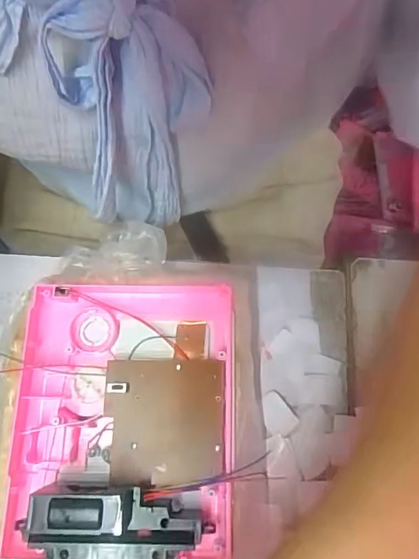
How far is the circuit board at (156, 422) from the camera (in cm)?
27.2
